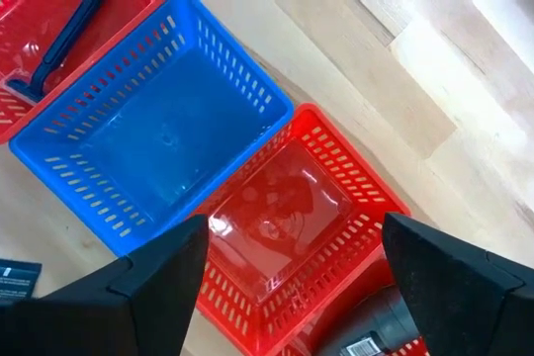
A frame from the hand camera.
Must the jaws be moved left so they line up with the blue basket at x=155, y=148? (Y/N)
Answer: Y
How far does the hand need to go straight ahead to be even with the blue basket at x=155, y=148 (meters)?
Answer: 0.160
